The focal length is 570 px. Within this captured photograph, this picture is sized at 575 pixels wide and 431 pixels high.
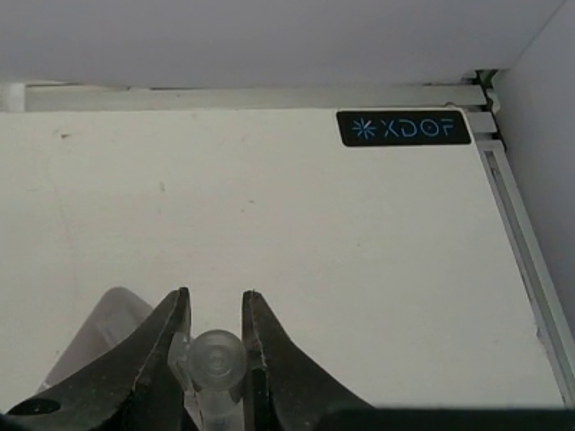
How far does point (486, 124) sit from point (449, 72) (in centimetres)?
5.6

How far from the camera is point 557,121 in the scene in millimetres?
466

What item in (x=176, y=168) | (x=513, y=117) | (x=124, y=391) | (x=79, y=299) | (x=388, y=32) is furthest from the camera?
(x=513, y=117)

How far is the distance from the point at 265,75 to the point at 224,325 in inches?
8.64

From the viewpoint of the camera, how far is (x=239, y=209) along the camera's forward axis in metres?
0.40

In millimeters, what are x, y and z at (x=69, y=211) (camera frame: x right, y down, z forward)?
(-147, -3, 369)

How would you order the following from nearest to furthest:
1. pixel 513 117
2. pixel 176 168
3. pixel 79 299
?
pixel 79 299 < pixel 176 168 < pixel 513 117

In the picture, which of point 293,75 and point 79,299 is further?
point 293,75

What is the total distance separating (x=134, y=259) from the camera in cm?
36.4

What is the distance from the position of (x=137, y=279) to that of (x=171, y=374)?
258mm

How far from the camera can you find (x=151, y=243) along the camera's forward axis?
371mm

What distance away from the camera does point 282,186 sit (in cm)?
41.4

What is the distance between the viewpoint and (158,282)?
36.0 cm

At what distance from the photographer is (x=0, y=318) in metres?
0.33

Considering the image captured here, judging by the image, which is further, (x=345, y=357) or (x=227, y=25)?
(x=227, y=25)

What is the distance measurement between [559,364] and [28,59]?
0.45 metres

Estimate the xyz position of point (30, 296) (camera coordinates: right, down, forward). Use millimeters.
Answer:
(-161, 51, 338)

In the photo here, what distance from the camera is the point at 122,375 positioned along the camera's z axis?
86 mm

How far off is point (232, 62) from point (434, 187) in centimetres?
18.6

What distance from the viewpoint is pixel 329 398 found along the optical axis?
0.263 ft

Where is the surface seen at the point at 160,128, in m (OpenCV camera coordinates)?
(-0.095, -0.064, 0.414)

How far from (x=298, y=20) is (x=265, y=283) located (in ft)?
0.65

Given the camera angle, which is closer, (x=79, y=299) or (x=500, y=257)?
(x=79, y=299)
